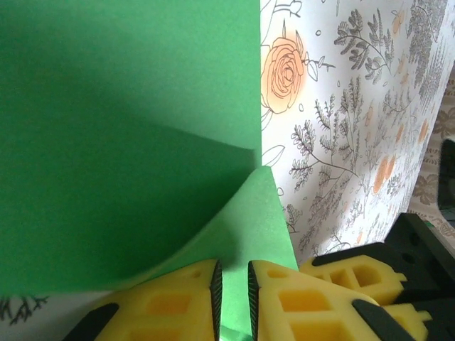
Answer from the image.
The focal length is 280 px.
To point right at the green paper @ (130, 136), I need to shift 2.4 centimeters left and 5.2 centimeters up.
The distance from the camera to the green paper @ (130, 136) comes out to 6.1 centimeters.
